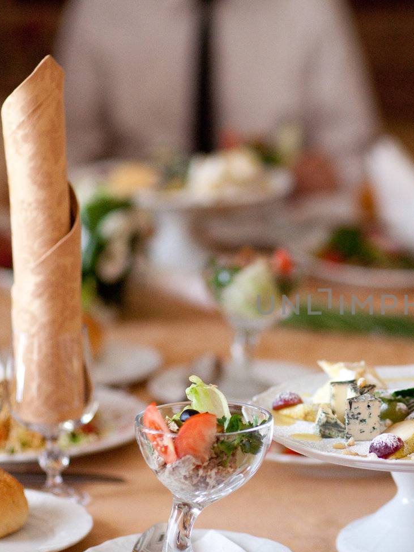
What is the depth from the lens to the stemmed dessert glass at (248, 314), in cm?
207.8
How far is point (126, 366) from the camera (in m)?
2.172
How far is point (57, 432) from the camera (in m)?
1.762
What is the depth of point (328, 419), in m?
1.666
